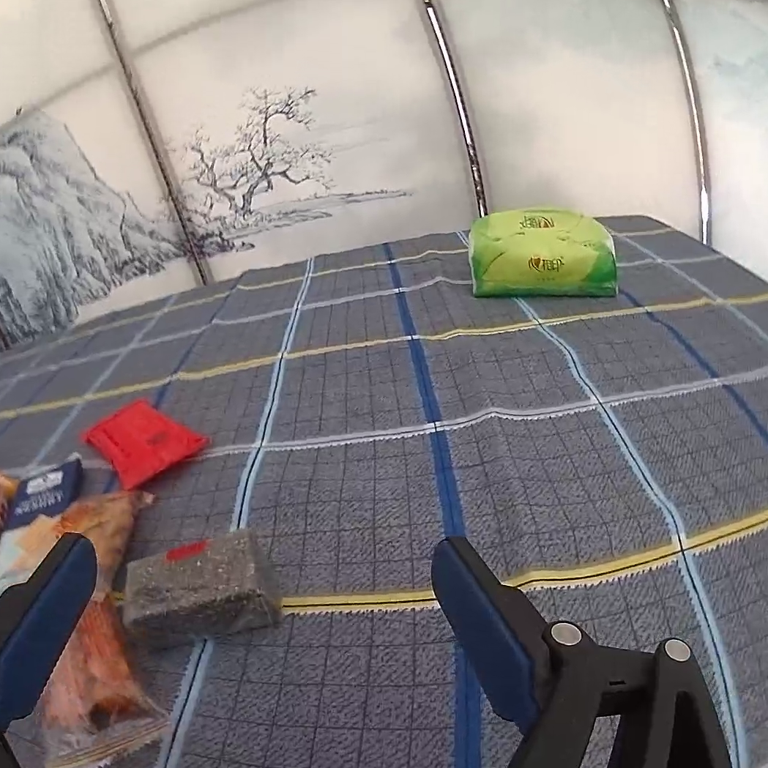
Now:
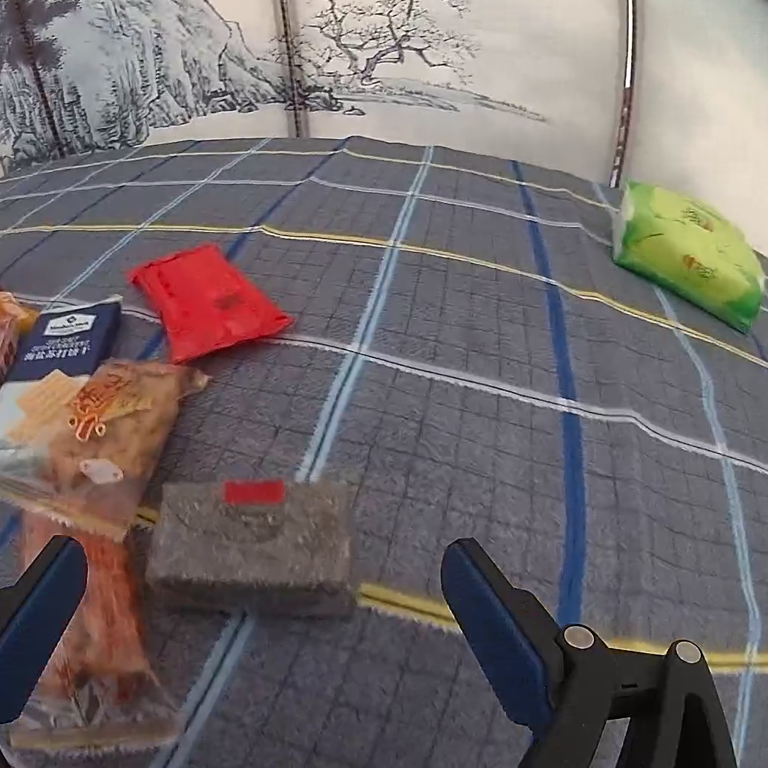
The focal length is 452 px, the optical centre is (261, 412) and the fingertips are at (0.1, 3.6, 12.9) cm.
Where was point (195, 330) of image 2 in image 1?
[137, 465]
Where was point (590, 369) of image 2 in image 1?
[453, 391]
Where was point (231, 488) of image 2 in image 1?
[172, 553]
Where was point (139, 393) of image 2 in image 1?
[101, 512]
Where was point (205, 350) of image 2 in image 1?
[147, 476]
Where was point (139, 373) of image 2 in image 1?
[101, 501]
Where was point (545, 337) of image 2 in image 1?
[411, 383]
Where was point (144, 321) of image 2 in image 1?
[101, 470]
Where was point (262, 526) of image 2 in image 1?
[194, 569]
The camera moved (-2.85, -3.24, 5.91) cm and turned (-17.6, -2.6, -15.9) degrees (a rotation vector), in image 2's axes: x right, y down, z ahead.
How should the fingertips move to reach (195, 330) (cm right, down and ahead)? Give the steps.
In image 1: (137, 465)
Lens distortion: small
Corrected for the turn = (137, 465) rotated by (17.6, 2.6, 15.9) degrees = (166, 293)
Parallax in y = 293 - 330 = -37 px
Pixels from centre = 293 - 412 = -119 px
Depth = (focal length * move down - pixels from centre * move ahead) / parallax = (452 * (-3.24) - (-119) * 5.91) / (-37) = (-1464.48 - (-703.29)) / (-37) = -761.19 / (-37) = 20.6 cm
Right of the camera = (x - centre x) * depth / focal length = (195 - 261) * 20.6 / 452 = -3.0 cm
Down from the camera = (y - centre y) * depth / focal length = (330 - 412) * 20.6 / 452 = -3.7 cm
Offset = (right, down, depth) - fingertips = (-3.0, -3.7, 20.6) - (0.1, 3.6, 12.9) = (-3.1, -7.3, 7.7) cm
Is that point where the fingertips would close? no
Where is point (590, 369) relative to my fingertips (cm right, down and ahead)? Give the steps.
In image 1: (453, 391)
Lens distortion: too large to triangulate
Depth ≈ 18.2 cm
Right of the camera ≈ 16.5 cm
Down from the camera ≈ -2.2 cm
Offset = (right, down, depth) - fingertips = (16.5, -2.2, 18.2) - (0.1, 3.6, 12.9) = (16.4, -5.8, 5.3) cm
Is that point where the fingertips would close? no
